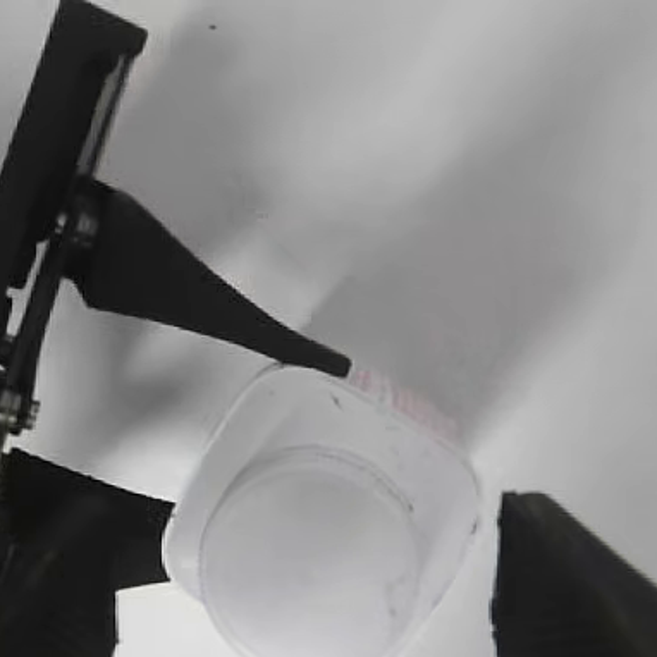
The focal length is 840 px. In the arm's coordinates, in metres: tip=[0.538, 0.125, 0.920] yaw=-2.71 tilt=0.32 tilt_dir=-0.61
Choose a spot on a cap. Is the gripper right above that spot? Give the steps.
Cap: pixel (308, 558)
Spot straight below the gripper: (329, 504)
Offset right in the picture: about -0.003 m
Offset up in the picture: about -0.010 m
Picture right, in the arm's axes = (cos(yaw), sin(yaw)) = (cos(-2.71), sin(-2.71)) = (-0.908, -0.418)
Picture up, in the arm's axes = (-sin(yaw), cos(yaw)) = (0.418, -0.908)
Move = offset right * picture right + offset up * picture up = -0.003 * (-0.908, -0.418) + (-0.010) * (0.418, -0.908) = (-0.001, 0.010) m
New position = tip + move = (0.538, 0.125) + (-0.001, 0.010) = (0.537, 0.135) m
Length of the move = sqrt((-0.001)^2 + 0.010^2) = 0.010 m
Lined up (within 0.02 m)? 0.010 < 0.02, so yes
